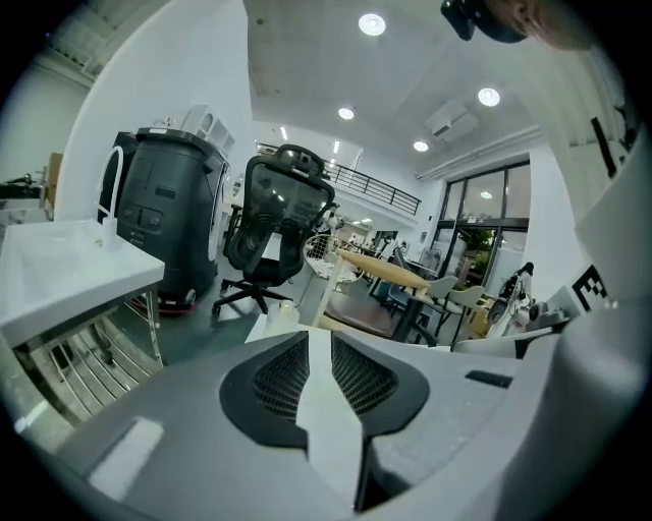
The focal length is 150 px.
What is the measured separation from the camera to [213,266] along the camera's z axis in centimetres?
111.8

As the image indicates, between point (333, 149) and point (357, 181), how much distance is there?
5.325ft

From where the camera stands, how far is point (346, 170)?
5574mm

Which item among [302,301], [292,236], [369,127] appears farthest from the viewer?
[369,127]

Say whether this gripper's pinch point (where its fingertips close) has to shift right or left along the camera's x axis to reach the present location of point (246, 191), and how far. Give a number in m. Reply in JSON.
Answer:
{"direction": "left", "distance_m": 0.421}

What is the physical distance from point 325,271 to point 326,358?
33.07 inches

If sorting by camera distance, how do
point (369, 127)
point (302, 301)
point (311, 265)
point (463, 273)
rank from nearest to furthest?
point (311, 265), point (302, 301), point (463, 273), point (369, 127)

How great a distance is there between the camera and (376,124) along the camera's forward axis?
4.34m

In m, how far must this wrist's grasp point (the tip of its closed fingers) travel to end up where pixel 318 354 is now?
0.25

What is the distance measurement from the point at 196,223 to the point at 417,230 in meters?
6.85

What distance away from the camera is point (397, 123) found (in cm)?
402.9

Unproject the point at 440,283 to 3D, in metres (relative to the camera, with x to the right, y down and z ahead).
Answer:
(1.148, 0.258, 1.307)

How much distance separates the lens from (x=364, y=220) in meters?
6.13

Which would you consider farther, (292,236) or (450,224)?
(450,224)

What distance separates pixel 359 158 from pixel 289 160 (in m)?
6.19

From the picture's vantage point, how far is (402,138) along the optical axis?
4.56 m

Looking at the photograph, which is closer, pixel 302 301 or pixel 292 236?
pixel 292 236

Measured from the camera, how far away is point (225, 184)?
979mm

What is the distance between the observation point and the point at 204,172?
0.66 metres

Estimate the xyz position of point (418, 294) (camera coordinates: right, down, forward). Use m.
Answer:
(0.358, 0.143, 0.529)

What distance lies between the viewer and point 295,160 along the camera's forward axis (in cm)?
70.9

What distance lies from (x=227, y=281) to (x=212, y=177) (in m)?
0.83

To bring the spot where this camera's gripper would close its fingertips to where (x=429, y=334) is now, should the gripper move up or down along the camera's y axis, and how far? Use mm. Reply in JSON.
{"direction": "down", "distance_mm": 112}

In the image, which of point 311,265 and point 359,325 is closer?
point 359,325

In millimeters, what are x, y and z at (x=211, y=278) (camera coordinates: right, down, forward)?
(-954, 176, 1122)

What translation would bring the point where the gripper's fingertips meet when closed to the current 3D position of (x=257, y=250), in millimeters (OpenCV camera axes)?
(-389, -91, 717)

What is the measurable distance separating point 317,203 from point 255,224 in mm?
385
